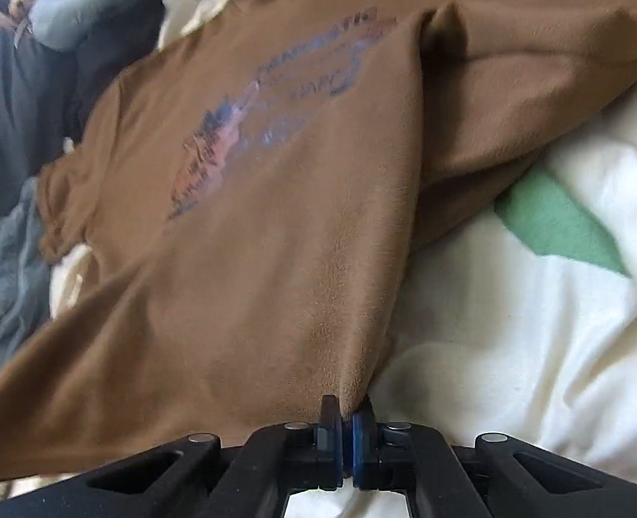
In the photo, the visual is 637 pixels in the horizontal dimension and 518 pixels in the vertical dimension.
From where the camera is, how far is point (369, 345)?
12.6 cm

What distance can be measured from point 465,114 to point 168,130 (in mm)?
329

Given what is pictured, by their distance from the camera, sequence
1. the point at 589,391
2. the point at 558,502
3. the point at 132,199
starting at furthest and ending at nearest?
the point at 132,199, the point at 589,391, the point at 558,502

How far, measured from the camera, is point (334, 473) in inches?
3.43

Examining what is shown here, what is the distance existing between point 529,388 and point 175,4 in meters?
0.64

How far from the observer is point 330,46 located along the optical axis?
296 mm

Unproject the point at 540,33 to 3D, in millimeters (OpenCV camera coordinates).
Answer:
(92, -100, 154)

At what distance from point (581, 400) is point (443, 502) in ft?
0.30

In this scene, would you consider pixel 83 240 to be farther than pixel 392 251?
Yes

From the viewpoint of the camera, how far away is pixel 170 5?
1.755ft

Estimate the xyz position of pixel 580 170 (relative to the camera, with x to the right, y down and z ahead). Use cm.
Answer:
(10.9, -4.0, 16.0)

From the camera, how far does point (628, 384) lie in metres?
0.12

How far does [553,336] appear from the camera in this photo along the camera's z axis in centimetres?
13.8

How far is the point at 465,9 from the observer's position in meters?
0.19

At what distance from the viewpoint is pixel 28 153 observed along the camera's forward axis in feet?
2.10

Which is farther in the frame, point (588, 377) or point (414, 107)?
point (414, 107)

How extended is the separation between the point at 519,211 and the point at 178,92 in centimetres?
40.4
